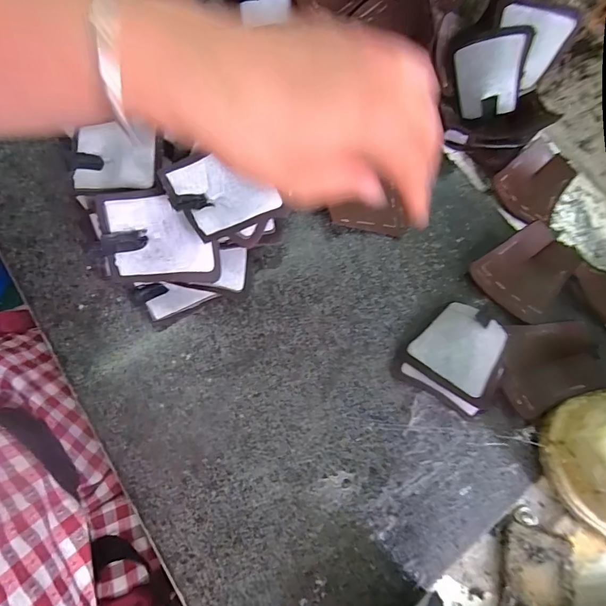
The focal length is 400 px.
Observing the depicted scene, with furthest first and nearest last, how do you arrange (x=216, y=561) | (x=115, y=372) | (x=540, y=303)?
(x=540, y=303) → (x=115, y=372) → (x=216, y=561)

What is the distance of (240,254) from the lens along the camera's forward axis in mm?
323

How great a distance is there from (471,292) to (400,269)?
0.065 m

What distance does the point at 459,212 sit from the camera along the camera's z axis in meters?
0.376

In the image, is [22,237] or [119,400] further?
[22,237]

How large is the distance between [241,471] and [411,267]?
220mm

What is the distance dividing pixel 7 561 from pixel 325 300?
251mm

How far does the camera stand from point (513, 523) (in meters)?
0.316

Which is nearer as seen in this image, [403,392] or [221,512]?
[221,512]

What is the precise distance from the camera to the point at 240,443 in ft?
0.998

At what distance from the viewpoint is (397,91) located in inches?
6.82

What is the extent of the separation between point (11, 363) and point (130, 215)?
0.171 m

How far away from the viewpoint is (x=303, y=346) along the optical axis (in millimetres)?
329

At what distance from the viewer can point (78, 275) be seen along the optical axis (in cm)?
33.2

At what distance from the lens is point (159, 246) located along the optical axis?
298mm

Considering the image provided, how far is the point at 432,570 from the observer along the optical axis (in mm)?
289

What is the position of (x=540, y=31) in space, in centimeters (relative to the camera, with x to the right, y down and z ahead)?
(21.6, -24.7, 36.4)

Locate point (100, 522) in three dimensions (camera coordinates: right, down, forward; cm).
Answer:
(-16.1, 17.5, 31.8)

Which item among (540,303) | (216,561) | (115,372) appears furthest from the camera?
(540,303)

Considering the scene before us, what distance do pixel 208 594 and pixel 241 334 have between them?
7.17 inches

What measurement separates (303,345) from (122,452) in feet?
0.514

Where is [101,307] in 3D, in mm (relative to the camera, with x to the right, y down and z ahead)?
(-163, 4, 325)

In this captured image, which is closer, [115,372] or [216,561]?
[216,561]
